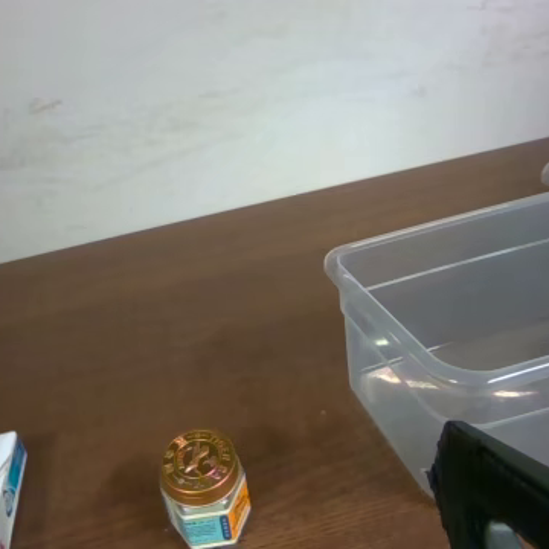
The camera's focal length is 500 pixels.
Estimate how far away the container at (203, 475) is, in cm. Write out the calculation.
True size ≈ 4.1 cm
Edges: (164, 495), (246, 481)
Apparent size = √((246 - 164)² + (495 - 481)²) = 83 px
Distance from the camera = focal length · true size / apparent size = 500 · 4.1 / 83 = 24.7 cm
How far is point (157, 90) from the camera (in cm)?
56.2
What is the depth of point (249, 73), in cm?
57.2
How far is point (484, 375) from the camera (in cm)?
19.5
